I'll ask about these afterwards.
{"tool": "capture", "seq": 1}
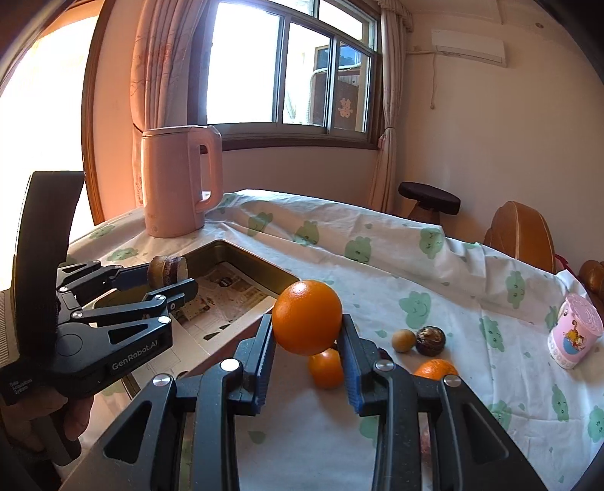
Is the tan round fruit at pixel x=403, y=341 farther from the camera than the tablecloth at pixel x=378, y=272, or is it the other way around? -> tablecloth
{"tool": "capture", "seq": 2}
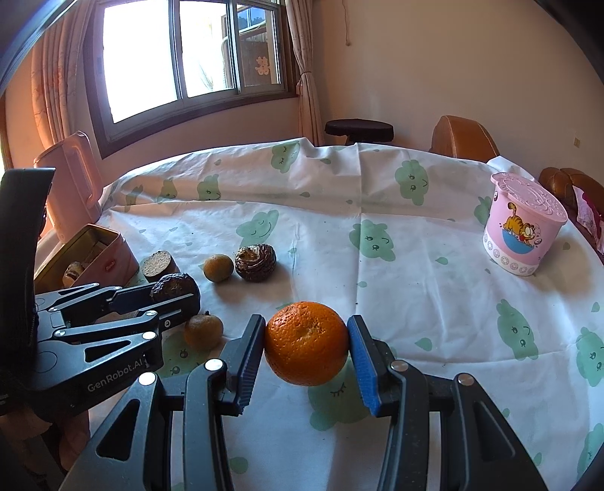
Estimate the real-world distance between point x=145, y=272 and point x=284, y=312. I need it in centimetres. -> 14.4
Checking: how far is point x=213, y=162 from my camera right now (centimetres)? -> 32.3
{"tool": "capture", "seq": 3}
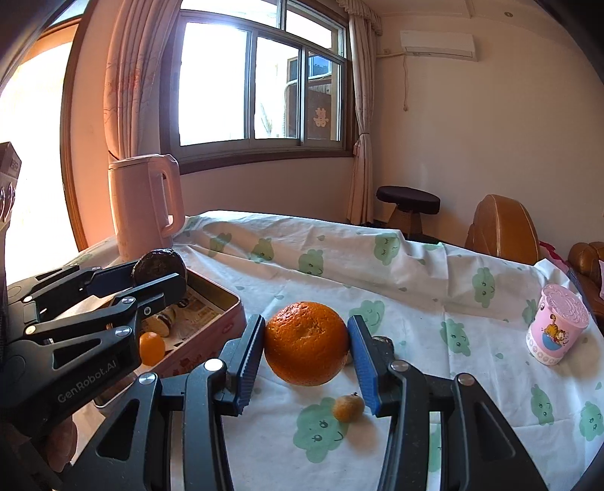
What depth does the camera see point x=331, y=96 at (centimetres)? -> 182.5
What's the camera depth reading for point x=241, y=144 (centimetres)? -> 131.5
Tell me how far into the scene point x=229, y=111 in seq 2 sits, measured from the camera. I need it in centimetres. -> 132.5
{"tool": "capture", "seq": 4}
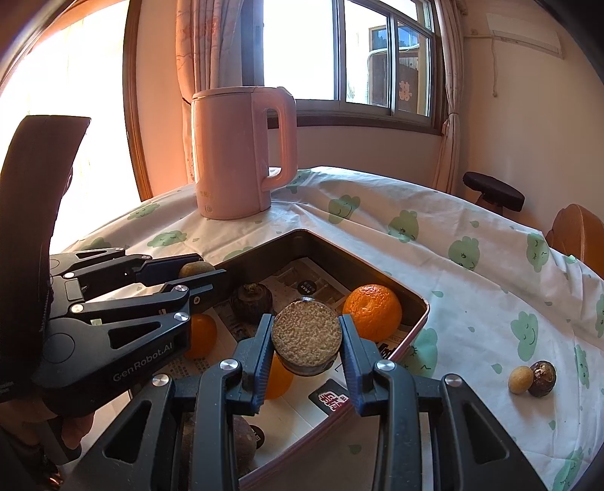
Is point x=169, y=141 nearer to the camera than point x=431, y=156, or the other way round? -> point x=169, y=141
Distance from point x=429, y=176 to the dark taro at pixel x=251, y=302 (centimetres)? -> 221.7
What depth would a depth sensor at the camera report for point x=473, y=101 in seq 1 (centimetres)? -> 138.2
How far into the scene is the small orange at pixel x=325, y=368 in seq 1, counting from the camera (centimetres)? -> 17.5
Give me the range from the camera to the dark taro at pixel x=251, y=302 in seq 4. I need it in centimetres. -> 18.6
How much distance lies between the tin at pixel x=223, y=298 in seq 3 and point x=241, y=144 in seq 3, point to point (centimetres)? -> 134.2
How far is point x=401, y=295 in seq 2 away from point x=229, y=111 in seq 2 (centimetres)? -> 168.8
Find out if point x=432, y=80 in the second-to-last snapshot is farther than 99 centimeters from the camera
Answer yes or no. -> Yes
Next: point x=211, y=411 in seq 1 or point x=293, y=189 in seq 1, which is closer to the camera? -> point x=211, y=411 in seq 1
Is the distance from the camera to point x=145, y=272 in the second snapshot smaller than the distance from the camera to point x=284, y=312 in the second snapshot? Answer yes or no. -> No
